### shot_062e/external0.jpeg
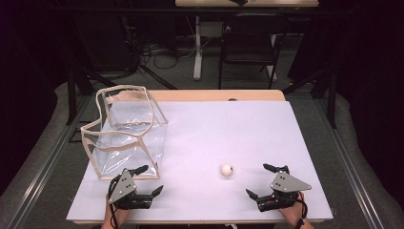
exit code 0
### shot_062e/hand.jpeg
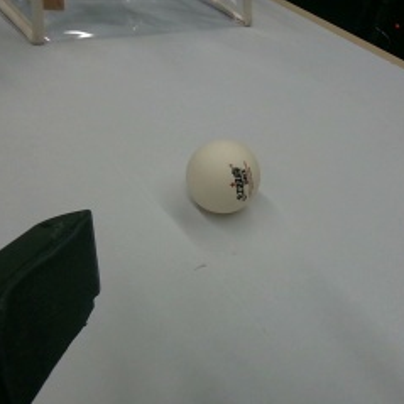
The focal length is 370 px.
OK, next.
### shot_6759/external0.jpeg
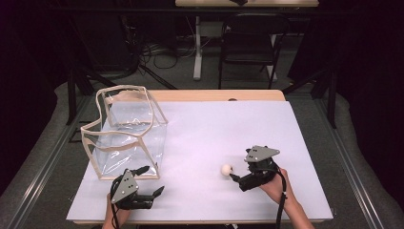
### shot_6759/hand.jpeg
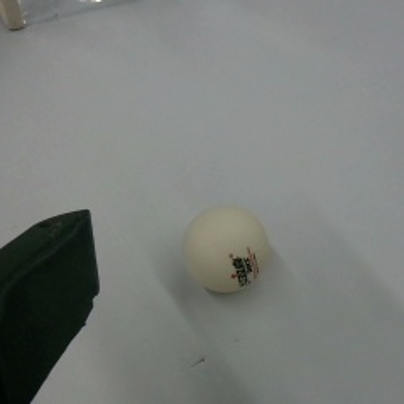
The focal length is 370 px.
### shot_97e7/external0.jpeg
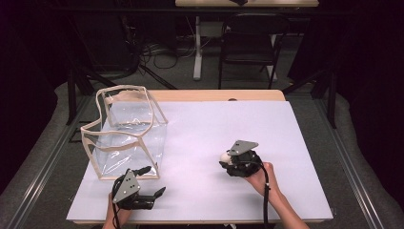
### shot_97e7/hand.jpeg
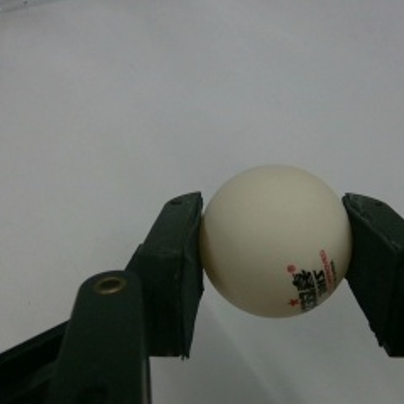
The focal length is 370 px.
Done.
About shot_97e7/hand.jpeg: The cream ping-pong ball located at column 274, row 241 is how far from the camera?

Depth: 68 mm.

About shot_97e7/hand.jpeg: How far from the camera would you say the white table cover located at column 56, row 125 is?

It's 191 mm away.

